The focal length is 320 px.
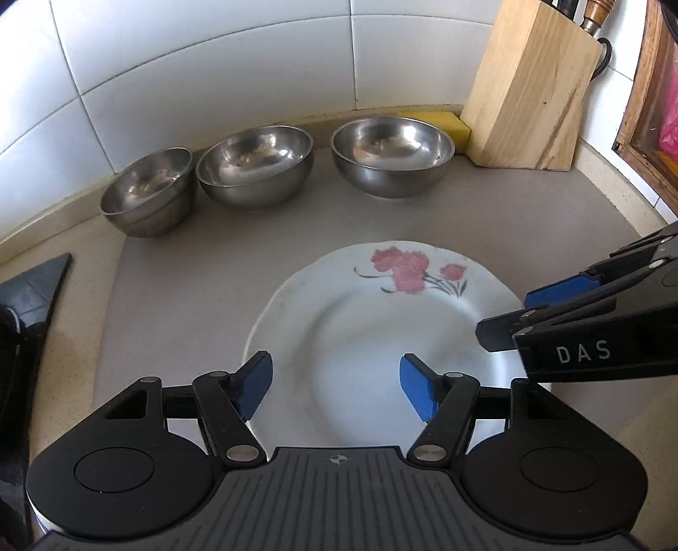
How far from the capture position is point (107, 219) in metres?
0.236

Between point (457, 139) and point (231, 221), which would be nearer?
point (231, 221)

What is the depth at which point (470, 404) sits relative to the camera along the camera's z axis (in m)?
0.078

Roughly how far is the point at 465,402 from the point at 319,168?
30.2 centimetres

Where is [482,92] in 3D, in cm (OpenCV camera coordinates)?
(16.1, -21.8, 28.6)

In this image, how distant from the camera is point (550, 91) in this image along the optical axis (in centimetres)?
23.8

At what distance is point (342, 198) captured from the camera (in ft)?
0.972

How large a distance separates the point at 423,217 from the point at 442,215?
0.019m

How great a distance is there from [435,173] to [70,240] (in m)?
0.449

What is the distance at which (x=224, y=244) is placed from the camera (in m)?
0.271

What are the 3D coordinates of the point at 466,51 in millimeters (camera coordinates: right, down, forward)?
(159, -293, 297)

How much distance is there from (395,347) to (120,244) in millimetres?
308

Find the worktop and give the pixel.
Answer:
[56,360]

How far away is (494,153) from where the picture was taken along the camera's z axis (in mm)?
307

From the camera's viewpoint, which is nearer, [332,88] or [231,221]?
[231,221]

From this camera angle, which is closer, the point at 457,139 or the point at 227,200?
the point at 227,200

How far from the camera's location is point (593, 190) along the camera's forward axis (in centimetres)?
29.9

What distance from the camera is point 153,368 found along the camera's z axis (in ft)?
0.639
